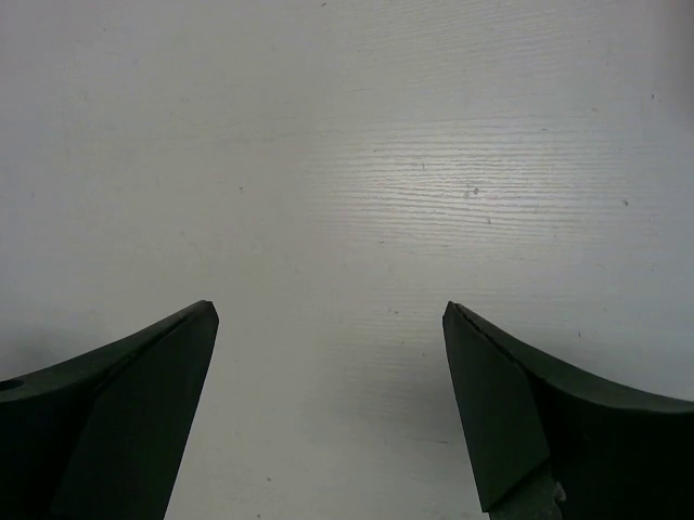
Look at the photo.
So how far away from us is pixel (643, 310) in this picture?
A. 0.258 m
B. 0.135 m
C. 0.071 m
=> A.
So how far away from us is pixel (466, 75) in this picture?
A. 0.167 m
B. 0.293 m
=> B.
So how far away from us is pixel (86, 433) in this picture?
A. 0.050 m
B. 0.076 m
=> B.
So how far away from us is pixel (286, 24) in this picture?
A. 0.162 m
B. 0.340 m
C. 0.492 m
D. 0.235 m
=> B.
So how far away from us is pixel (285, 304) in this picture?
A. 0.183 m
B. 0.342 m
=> B.
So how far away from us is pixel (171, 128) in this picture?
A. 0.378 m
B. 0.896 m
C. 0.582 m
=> A.
